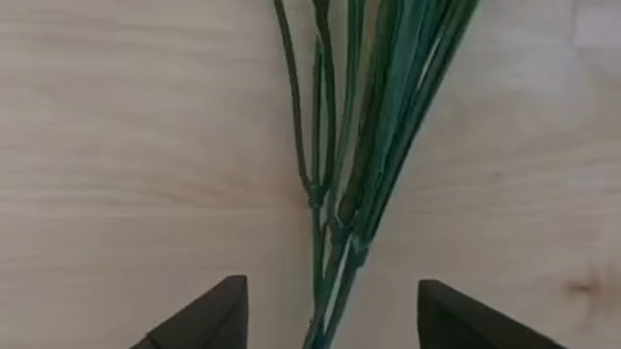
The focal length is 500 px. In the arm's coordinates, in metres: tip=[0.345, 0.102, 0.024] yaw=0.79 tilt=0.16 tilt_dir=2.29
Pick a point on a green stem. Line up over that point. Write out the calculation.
Green stem: at (336, 251)
Spot straight below the gripper: (326, 252)
Error right in the picture ≈ 0.004 m
Error up in the picture ≈ 0.001 m
Picture right, in the arm's axes = (cos(yaw), sin(yaw)) = (cos(0.79), sin(0.79)) = (0.704, 0.710)
Picture up, in the arm's axes = (-sin(yaw), cos(yaw)) = (-0.710, 0.704)
Move = error right × picture right + error up × picture up = 0.004 × (0.704, 0.710) + 0.001 × (-0.710, 0.704) = (0.002, 0.004) m
Target = tip + move = (0.345, 0.102) + (0.002, 0.004) = (0.347, 0.106) m
Length of the move = √(0.002² + 0.004²) = 0.004 m
Lined up already (within 0.02 m)? 0.004 < 0.02, so yes
